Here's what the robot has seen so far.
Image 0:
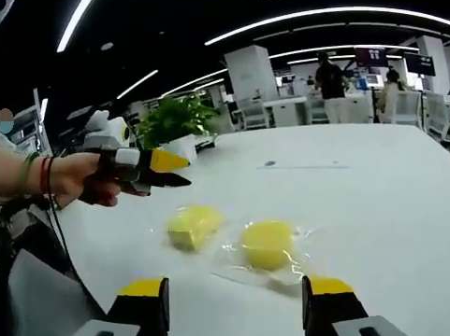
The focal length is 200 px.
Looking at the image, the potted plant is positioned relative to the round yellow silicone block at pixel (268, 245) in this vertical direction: up.
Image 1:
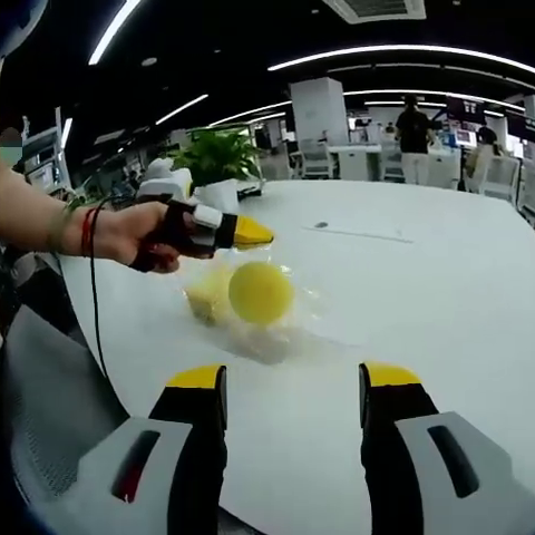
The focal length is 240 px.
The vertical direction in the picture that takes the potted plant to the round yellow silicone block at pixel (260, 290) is down.
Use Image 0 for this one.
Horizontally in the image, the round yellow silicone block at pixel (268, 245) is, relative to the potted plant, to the right.
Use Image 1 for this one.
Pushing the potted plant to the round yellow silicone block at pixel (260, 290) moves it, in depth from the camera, closer
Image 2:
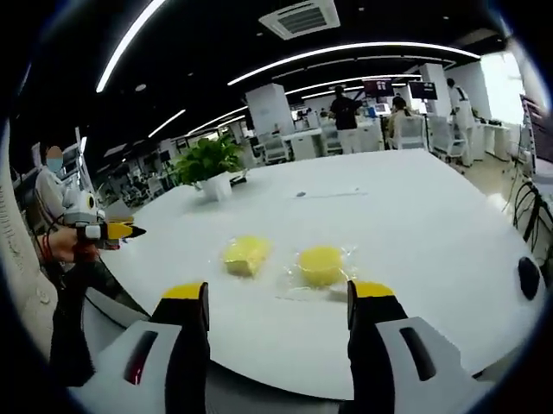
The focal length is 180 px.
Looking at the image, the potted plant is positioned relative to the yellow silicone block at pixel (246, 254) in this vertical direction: up.
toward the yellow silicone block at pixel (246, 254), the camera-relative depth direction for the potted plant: closer
